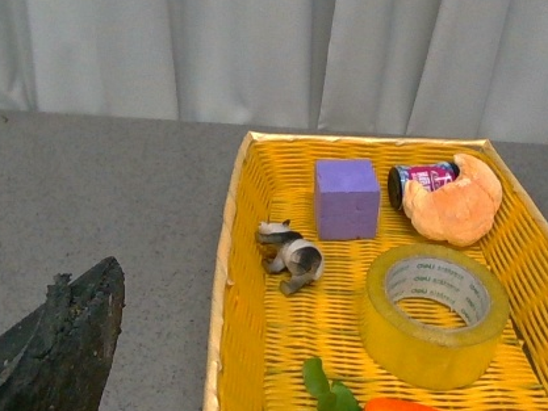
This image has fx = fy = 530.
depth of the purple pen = not in this picture
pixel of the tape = <434, 313>
